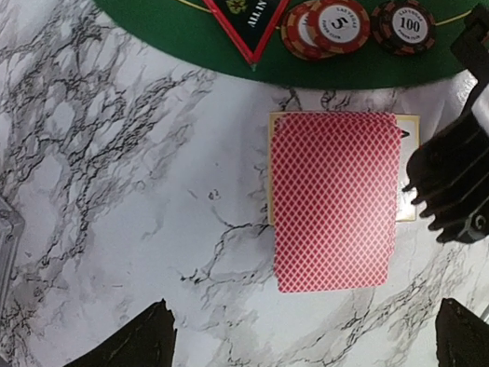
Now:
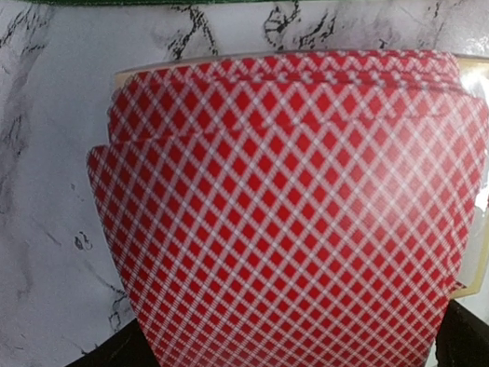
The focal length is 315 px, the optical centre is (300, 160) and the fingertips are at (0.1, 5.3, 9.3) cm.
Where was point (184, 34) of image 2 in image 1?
[287, 99]
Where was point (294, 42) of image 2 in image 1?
[333, 107]
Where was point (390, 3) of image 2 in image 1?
[373, 91]
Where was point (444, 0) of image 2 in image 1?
[397, 89]
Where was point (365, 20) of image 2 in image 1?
[362, 99]
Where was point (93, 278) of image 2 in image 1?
[215, 218]
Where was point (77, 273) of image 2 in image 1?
[204, 215]
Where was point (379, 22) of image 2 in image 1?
[368, 100]
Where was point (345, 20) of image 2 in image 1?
[353, 98]
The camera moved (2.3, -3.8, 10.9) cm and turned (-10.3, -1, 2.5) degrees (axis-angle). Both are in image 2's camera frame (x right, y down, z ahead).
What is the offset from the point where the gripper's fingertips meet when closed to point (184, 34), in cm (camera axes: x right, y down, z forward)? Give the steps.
Same point in image 1: (287, 99)
Lens distortion: too large to triangulate
Depth: about 7.5 cm
Right of the camera: about -3.1 cm
Down from the camera: about -3.3 cm
Offset = (right, down, depth) - fingertips = (-3.1, -3.3, 7.5) - (0.1, 5.3, 9.3) = (-3.2, -8.6, -1.8) cm
Would closing now pinch that exact spot? no
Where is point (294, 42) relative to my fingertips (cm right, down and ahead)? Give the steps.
Same point in image 1: (333, 107)
Lens distortion: small
Corrected for the turn = (333, 107) rotated by (10.3, 1, -2.5) degrees = (337, 45)
Shift in x = 337 - 294 = 43 px
Pixels from centre = 337 - 300 = 37 px
Depth = (focal length * move right - pixels from centre * move ahead) / shift = (315 * 2.3 - 37 * 10.9) / 43 = (724.5 - 403.3) / 43 = 321.2 / 43 = 7.5 cm
Right of the camera = (x - centre x) * depth / focal length = (294 - 300) * 7.5 / 315 = -0.1 cm
Down from the camera = (y - centre y) * depth / focal length = (42 - 160) * 7.5 / 315 = -2.8 cm
Offset = (right, down, depth) - fingertips = (-0.1, -2.8, 7.5) - (0.1, 5.3, 9.3) = (-0.2, -8.1, -1.8) cm
Would closing now pinch that exact spot? no
